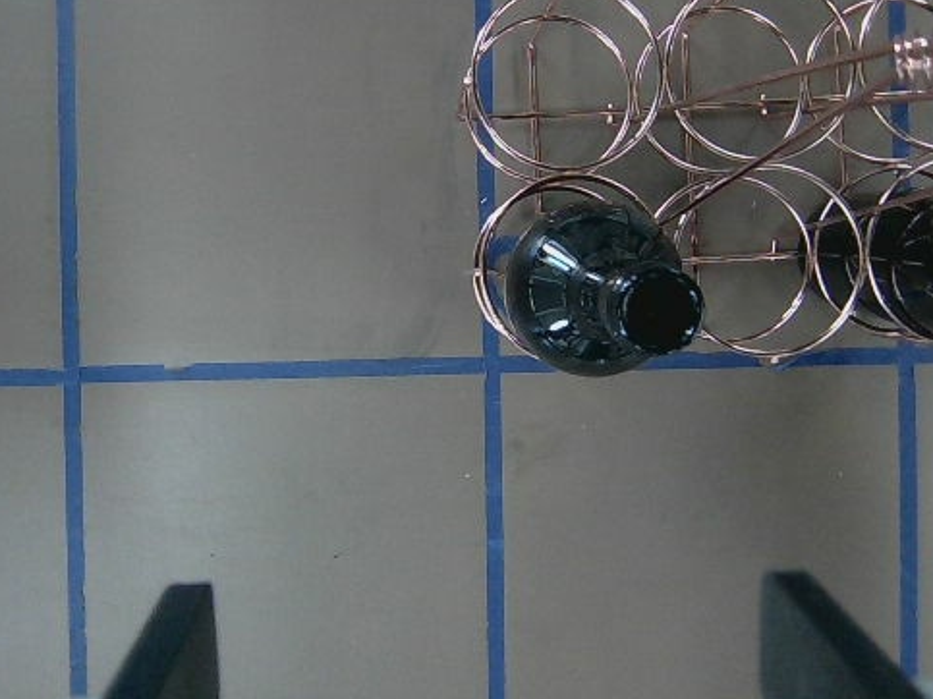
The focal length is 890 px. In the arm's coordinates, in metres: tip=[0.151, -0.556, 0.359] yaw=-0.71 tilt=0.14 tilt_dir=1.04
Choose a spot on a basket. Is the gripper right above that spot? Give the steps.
Basket: at (566, 93)
Where the gripper would land: (455, 396)
Error right in the image ≈ 0.068 m
Error up in the image ≈ 0.173 m
Image right, in the arm's axes = (cos(yaw), sin(yaw)) = (cos(-0.71), sin(-0.71)) = (0.758, -0.652)
Image up, in the arm's axes = (-sin(yaw), cos(yaw)) = (0.652, 0.758)
Move = error right × image right + error up × image up = 0.068 × (0.758, -0.652) + 0.173 × (0.652, 0.758) = (0.164, 0.087) m
Target = tip + move = (0.151, -0.556) + (0.164, 0.087) = (0.315, -0.469) m
Distance to move = √(0.164² + 0.087²) = 0.186 m
Lined up (within 0.02 m)? 0.186 ≥ 0.02, so no
